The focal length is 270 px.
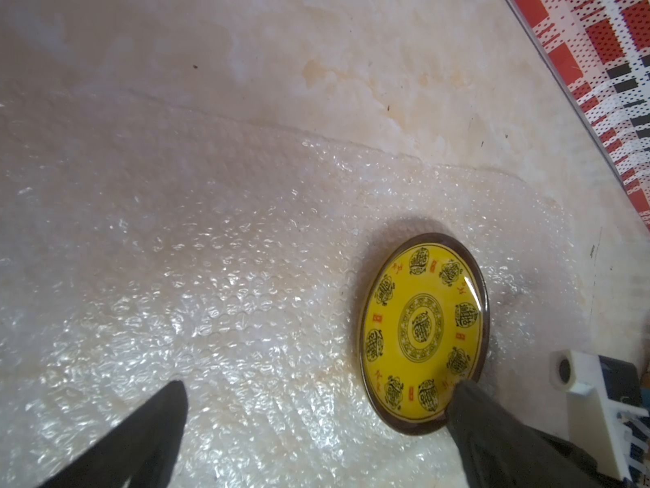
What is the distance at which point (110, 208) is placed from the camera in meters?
0.137

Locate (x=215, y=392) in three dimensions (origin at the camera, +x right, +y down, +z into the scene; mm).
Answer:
(-65, 82, 161)

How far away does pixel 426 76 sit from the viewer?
0.252m

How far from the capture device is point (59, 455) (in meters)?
0.127

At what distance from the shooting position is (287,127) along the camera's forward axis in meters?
0.185

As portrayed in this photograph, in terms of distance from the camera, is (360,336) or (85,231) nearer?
(85,231)

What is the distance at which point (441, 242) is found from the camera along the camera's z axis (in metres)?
0.243

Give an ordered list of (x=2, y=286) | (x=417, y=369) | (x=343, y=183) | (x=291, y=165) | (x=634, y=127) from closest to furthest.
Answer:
(x=2, y=286), (x=291, y=165), (x=343, y=183), (x=417, y=369), (x=634, y=127)

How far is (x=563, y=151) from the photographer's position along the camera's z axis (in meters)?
0.385

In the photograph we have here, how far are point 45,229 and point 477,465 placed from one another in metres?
0.195

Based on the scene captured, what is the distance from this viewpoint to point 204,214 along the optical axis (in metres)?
0.159

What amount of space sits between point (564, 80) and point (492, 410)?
552 millimetres

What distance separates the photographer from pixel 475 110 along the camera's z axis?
287mm

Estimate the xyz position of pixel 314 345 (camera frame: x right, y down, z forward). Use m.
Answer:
(-0.008, 0.067, 0.194)

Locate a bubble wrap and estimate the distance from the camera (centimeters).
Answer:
(176, 295), 15.2 centimeters

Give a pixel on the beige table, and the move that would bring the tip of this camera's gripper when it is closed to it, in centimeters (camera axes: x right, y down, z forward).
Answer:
(345, 54), offset (1.8, -18.5, 11.3)

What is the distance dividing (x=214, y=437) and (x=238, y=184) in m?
0.143

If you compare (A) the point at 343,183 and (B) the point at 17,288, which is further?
(A) the point at 343,183

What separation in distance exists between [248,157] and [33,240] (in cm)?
11.2
